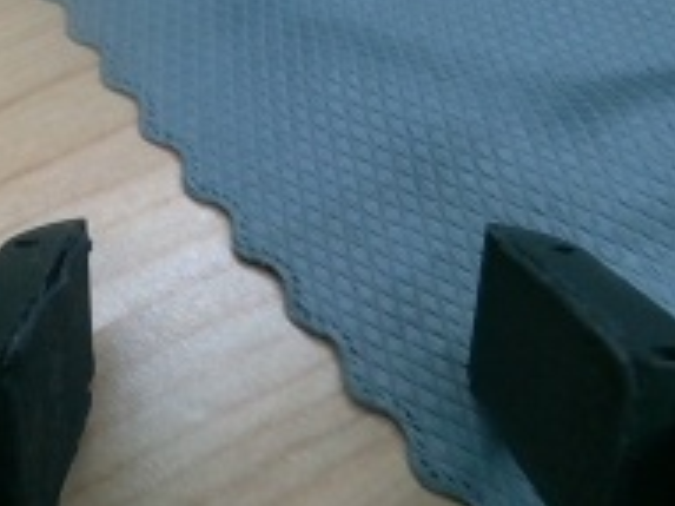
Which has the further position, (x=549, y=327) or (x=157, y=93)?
(x=157, y=93)

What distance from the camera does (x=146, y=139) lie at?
125 millimetres

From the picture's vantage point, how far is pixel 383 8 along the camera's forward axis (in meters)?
0.148

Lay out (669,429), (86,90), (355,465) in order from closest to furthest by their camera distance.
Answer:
(669,429)
(355,465)
(86,90)

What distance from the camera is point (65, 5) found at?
0.452 feet

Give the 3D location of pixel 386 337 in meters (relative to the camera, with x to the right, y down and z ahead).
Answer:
(0.007, 0.012, 0.114)

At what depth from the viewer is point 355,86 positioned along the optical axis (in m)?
0.137

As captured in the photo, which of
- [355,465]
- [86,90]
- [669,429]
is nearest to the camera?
[669,429]

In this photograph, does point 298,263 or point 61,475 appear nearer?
point 61,475

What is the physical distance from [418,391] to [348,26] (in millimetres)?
71

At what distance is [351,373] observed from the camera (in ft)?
0.362

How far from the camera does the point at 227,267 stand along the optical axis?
0.380ft

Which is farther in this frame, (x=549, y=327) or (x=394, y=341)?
(x=394, y=341)

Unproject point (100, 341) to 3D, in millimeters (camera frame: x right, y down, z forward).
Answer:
(-34, 13, 107)

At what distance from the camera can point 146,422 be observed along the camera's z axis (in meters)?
0.102

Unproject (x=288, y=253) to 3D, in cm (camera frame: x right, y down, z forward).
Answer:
(-0.8, 0.0, 11.9)

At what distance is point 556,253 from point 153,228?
0.194ft

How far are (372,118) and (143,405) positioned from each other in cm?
6.3

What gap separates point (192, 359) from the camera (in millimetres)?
108

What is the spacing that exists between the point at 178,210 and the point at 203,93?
0.024 meters

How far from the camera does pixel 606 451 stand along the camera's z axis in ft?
0.242
